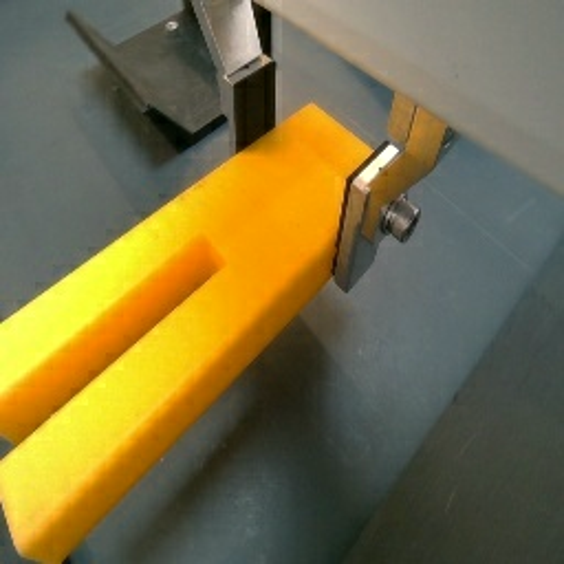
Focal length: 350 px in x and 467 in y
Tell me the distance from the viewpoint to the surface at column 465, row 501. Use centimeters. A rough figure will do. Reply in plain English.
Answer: From where the picture was taken, the surface at column 465, row 501 is about 12 centimeters away.
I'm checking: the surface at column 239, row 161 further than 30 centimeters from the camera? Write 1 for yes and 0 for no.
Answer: 0
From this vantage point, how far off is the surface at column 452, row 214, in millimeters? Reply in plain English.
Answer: The surface at column 452, row 214 lies at roughly 221 millimeters from the camera.
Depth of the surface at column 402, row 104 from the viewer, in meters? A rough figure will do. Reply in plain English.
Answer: The distance between the lens and the surface at column 402, row 104 is 0.10 meters.
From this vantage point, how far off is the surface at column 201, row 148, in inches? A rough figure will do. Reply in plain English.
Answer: The surface at column 201, row 148 is at a depth of 10 inches.
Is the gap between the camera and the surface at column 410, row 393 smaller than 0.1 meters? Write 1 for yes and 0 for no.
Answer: 0
